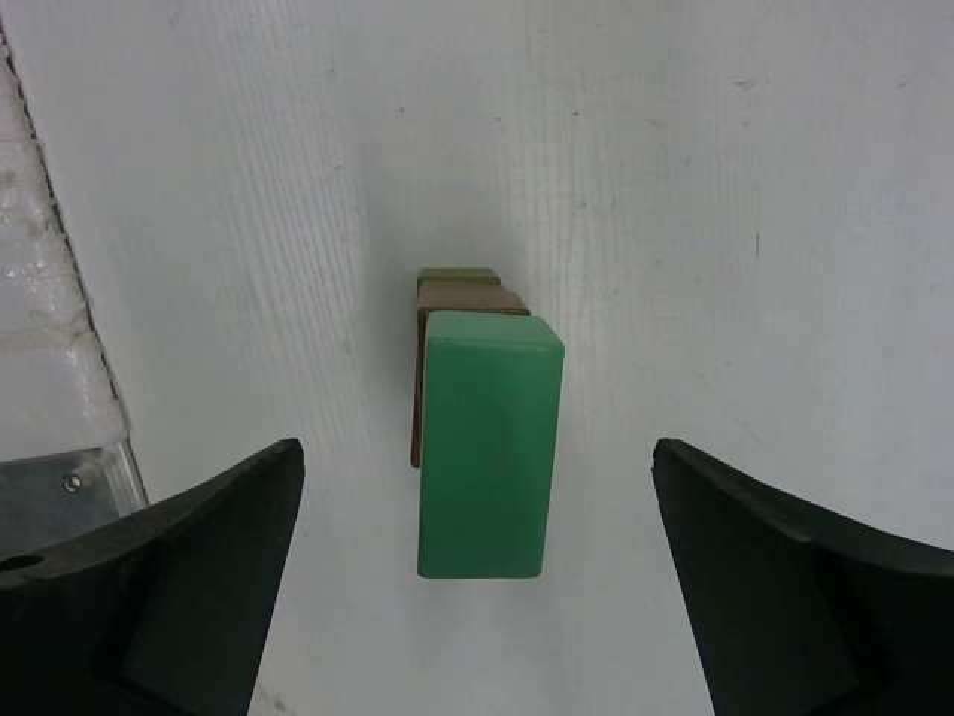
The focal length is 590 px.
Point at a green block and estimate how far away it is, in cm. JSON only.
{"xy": [492, 366], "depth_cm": 11.8}
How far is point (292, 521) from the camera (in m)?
0.137
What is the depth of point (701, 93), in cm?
22.3
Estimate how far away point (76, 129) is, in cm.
20.7
